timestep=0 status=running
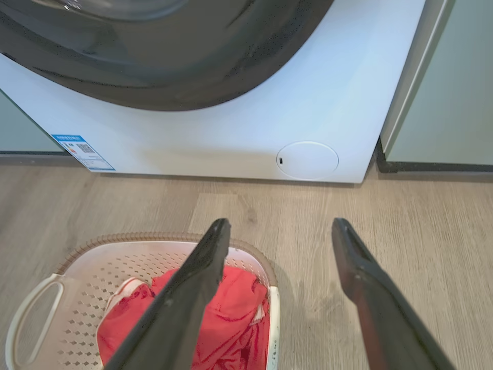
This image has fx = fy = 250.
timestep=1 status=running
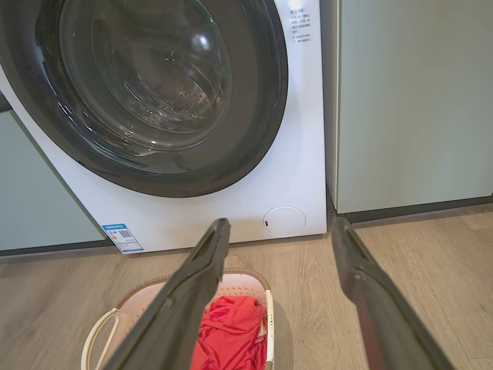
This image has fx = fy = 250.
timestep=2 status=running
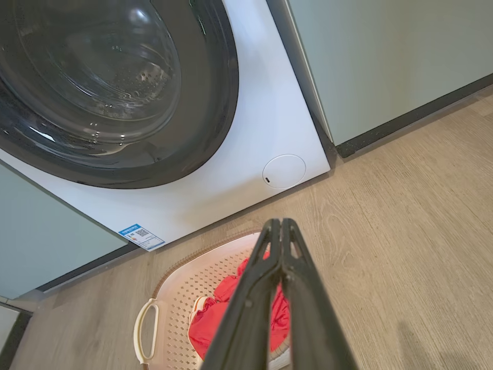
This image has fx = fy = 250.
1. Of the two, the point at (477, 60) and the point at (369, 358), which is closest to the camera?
the point at (369, 358)
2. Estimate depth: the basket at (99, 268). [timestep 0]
38.1 cm
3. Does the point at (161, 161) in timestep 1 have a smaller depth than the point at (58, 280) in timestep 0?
no
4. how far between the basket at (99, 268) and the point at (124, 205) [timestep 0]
23.4 cm
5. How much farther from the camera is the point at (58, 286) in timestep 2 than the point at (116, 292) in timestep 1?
31.4 cm
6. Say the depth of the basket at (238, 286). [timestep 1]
49.9 cm
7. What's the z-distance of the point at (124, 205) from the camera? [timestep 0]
59.4 cm
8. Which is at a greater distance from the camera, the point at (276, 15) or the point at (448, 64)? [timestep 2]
the point at (448, 64)
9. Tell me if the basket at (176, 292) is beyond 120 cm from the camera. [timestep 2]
no
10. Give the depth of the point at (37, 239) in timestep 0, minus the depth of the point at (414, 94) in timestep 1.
11.6 cm
